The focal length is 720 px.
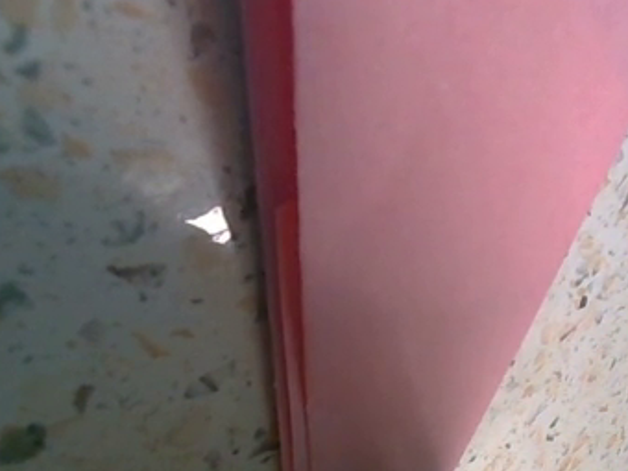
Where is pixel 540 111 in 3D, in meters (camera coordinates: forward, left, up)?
(0.078, -0.025, 0.014)

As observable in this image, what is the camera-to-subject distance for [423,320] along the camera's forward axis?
79 millimetres

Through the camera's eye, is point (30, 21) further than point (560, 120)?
No

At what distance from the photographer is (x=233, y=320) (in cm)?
6.5

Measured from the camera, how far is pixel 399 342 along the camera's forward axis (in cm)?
7.7

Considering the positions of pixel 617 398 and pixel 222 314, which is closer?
pixel 222 314

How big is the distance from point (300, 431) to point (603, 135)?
52mm

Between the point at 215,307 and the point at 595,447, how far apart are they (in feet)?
0.305

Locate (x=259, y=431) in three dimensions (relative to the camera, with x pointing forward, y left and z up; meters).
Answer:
(0.072, 0.005, -0.019)

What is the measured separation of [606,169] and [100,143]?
0.066 metres

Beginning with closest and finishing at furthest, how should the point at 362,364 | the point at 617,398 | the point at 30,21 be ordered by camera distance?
the point at 30,21 → the point at 362,364 → the point at 617,398

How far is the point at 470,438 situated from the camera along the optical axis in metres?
0.095

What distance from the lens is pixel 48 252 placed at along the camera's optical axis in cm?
5.3

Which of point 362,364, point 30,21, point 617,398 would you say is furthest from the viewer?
point 617,398

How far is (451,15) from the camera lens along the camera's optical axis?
0.064 metres

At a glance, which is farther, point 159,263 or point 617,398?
point 617,398

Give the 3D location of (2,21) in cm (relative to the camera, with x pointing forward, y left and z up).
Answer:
(4.7, 1.8, 1.3)

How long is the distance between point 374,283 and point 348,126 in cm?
1.7

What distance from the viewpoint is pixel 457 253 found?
0.256 ft

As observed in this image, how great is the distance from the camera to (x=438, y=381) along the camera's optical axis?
0.279ft

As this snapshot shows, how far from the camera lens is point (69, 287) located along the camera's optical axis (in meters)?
0.055

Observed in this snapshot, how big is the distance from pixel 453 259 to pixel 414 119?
1.9cm
